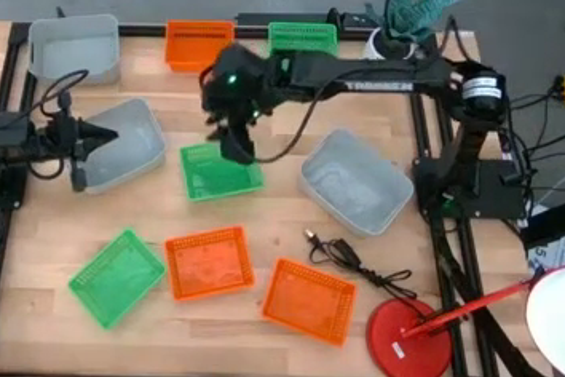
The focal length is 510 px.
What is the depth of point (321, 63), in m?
0.75
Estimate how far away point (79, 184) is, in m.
0.88
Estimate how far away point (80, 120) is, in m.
0.92
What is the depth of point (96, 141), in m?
0.93
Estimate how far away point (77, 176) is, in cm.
88.0
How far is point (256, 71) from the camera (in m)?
0.78
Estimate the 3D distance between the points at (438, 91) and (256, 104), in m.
0.28
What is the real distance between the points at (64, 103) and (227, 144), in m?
0.31
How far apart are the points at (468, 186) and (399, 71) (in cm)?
34.7
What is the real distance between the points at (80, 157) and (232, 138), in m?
0.28
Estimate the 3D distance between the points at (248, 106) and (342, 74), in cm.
17.1
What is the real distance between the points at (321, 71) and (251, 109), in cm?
14.8
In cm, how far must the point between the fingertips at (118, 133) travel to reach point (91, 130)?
5.3
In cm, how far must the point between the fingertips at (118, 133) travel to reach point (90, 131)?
5.6
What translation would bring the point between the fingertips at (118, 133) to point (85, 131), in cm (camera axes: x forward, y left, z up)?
-3.5, 5.5, 0.4
